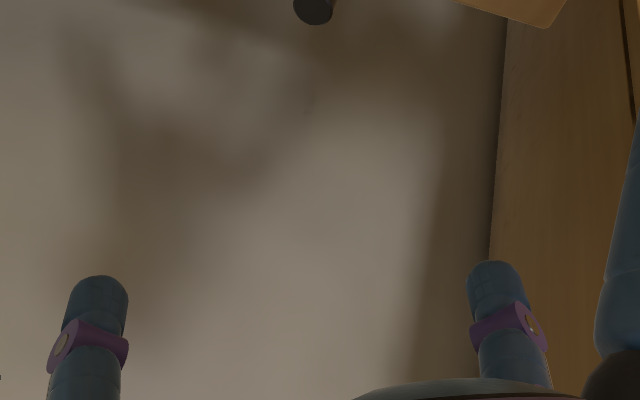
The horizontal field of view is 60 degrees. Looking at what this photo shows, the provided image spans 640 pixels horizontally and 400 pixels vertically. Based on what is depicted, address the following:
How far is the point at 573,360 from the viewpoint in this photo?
1.348 ft

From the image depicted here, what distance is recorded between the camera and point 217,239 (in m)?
0.631

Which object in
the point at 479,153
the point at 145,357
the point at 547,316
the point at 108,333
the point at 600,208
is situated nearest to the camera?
the point at 108,333

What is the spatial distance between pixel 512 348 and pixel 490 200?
0.573 m

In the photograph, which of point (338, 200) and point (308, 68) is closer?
point (338, 200)

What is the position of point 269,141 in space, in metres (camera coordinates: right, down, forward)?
(-0.066, -0.076, 0.720)

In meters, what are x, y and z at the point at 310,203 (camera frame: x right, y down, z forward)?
(-0.012, 0.004, 0.679)

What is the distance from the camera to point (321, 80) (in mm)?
797

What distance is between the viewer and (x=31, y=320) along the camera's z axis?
1.798ft

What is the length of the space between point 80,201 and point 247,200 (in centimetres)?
18.8

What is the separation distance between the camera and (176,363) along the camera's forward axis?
0.549 metres

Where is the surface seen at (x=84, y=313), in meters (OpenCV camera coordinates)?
(-0.084, 0.041, 0.198)

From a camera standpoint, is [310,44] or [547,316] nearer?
[547,316]

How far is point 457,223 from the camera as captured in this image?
0.700 m

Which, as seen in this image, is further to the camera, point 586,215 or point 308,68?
point 308,68

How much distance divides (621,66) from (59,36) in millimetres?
686

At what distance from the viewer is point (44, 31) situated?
75.8 cm

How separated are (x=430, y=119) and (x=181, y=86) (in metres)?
0.350

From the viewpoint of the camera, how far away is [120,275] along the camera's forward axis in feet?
1.931

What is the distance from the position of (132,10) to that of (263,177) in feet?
1.128

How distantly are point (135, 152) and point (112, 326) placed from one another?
1.674 ft

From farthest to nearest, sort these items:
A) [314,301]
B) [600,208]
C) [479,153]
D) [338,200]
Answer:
[479,153] → [338,200] → [314,301] → [600,208]

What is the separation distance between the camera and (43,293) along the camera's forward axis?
564 mm
